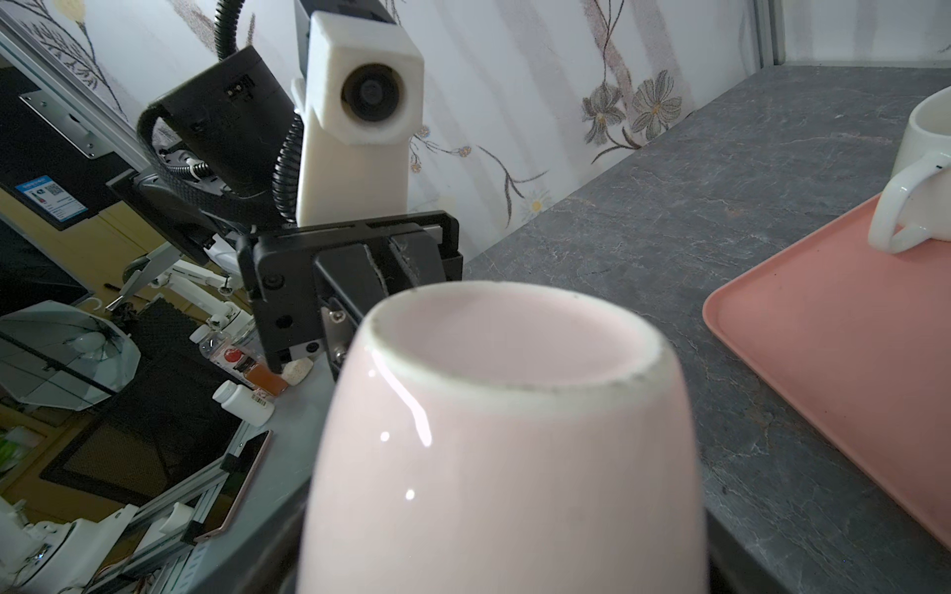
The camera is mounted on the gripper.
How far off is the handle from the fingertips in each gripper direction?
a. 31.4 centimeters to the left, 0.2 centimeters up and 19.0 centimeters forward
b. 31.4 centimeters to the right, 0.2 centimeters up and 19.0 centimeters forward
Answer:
b
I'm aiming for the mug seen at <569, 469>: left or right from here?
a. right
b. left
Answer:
a
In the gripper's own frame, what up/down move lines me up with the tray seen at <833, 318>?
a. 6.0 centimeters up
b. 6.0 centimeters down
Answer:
b
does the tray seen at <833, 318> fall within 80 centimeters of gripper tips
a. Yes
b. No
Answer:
a
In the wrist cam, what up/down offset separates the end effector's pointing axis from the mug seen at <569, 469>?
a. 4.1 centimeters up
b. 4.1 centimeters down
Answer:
a
